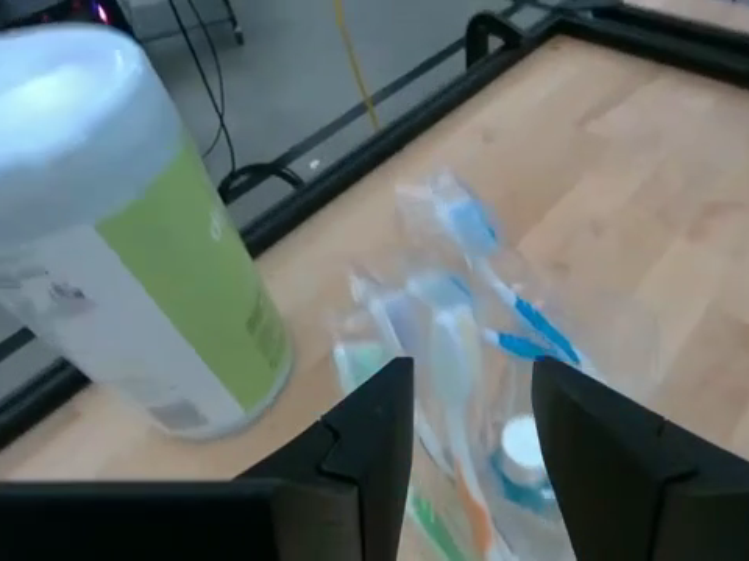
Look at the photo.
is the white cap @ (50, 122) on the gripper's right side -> No.
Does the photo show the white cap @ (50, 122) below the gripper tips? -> No.
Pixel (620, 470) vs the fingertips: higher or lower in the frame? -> Lower.
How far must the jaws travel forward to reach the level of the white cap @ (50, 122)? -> 79 millimeters.
